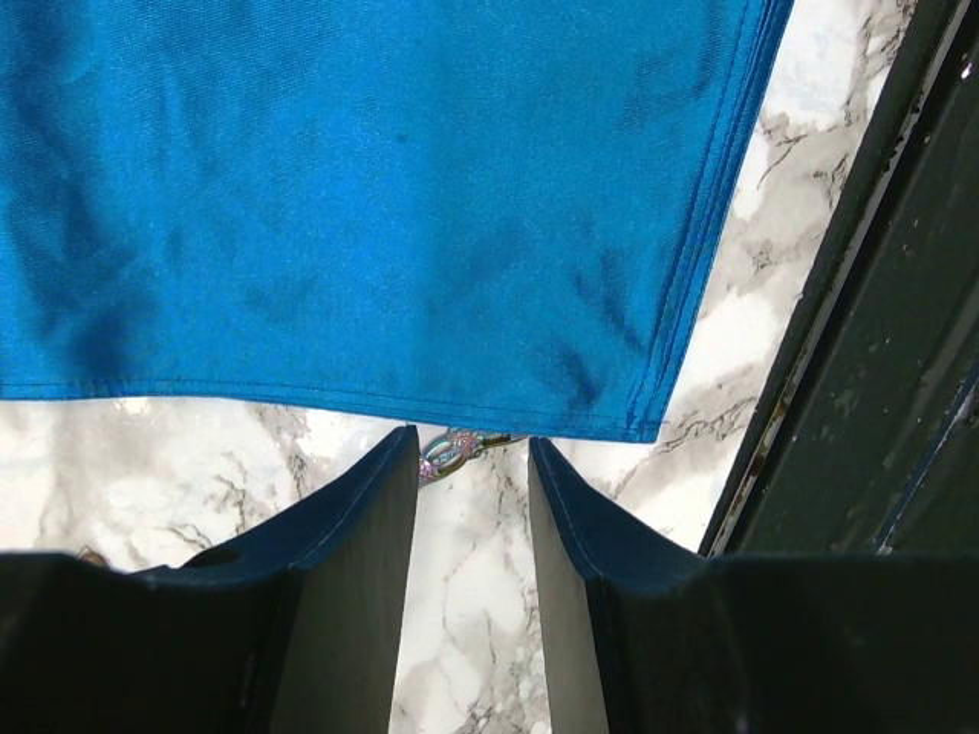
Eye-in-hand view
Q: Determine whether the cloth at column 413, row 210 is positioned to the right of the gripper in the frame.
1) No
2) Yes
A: 1
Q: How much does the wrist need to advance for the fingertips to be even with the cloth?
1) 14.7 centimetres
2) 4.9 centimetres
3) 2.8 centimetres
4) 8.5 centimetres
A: 4
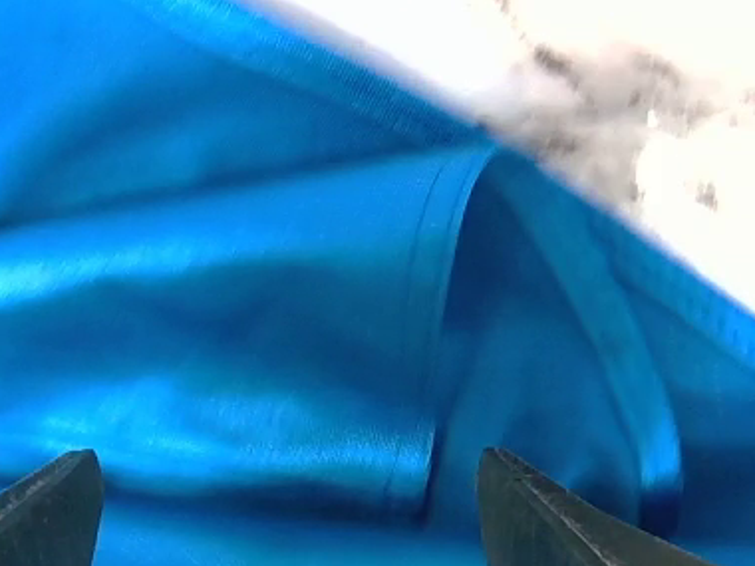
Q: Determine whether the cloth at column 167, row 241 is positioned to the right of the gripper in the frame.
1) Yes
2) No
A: 2
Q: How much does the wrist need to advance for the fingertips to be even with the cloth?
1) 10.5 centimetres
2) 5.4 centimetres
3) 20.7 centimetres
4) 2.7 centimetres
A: 4
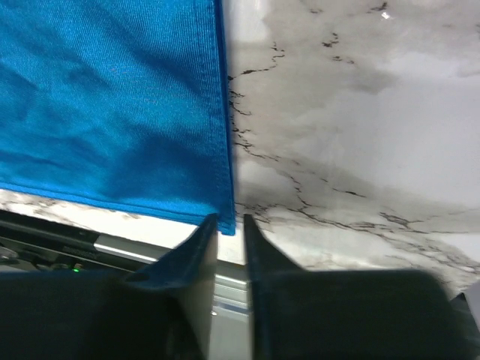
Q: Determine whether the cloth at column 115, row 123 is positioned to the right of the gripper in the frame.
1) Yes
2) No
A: 2
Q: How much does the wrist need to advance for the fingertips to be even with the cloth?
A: 2.0 centimetres
